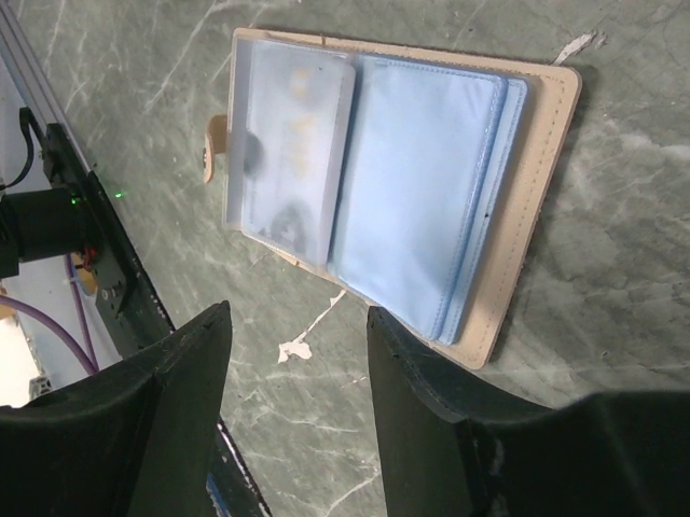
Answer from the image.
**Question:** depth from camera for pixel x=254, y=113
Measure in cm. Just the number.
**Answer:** 21.6

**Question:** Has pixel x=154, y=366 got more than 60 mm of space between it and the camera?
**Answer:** Yes.

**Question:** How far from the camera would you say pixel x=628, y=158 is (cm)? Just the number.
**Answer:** 13.4

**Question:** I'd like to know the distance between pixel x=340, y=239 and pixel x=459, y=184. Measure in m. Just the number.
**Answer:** 0.063

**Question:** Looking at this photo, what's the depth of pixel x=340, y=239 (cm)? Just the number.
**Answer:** 20.4

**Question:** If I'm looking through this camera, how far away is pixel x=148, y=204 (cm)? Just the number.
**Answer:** 34.9

